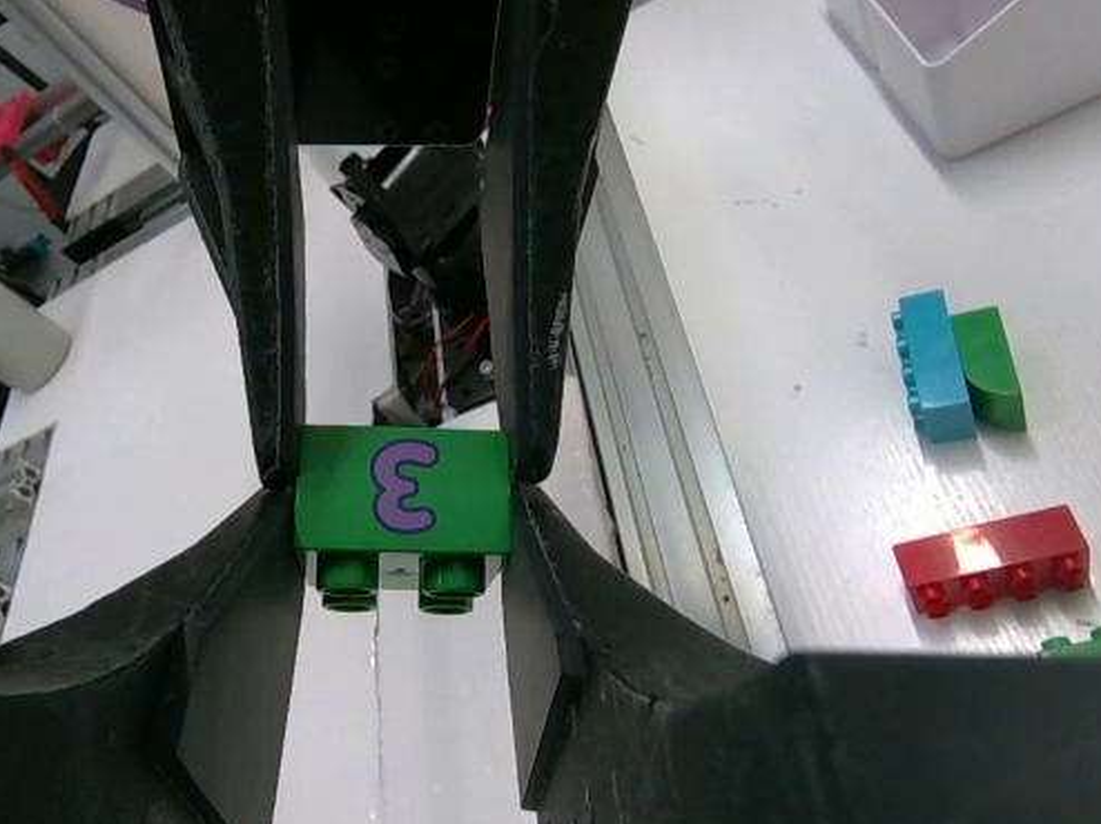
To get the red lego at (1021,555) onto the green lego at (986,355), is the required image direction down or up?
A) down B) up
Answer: B
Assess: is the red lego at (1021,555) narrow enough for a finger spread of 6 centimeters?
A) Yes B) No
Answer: A
